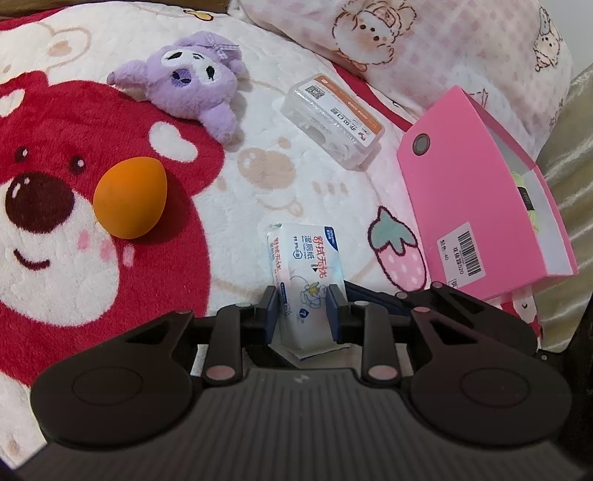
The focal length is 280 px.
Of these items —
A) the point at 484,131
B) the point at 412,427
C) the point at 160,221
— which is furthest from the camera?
the point at 484,131

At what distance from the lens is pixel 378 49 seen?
30.2 centimetres

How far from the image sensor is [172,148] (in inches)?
6.66

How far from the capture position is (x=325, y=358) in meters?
0.152

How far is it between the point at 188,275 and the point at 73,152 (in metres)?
0.112

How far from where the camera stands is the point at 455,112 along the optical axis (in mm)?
222

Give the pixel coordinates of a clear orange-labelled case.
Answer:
[334, 118]

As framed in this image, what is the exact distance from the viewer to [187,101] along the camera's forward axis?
6.59 inches

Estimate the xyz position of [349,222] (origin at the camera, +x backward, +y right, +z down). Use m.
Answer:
(-0.218, 0.040, -0.004)

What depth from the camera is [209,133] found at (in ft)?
0.595

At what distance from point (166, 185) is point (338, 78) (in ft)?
0.860

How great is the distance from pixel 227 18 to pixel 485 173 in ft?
1.096

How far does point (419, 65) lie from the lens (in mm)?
312

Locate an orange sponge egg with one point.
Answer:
[130, 198]

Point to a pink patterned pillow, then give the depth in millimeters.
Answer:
(426, 48), 296 millimeters

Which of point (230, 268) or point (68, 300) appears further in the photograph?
point (230, 268)

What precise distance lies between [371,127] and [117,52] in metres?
0.250

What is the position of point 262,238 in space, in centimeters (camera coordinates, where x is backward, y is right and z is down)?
(-17.7, -2.4, 0.7)

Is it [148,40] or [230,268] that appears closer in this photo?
[230,268]

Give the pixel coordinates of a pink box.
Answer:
(478, 207)

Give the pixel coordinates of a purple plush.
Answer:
(193, 83)

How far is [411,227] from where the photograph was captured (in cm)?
25.3
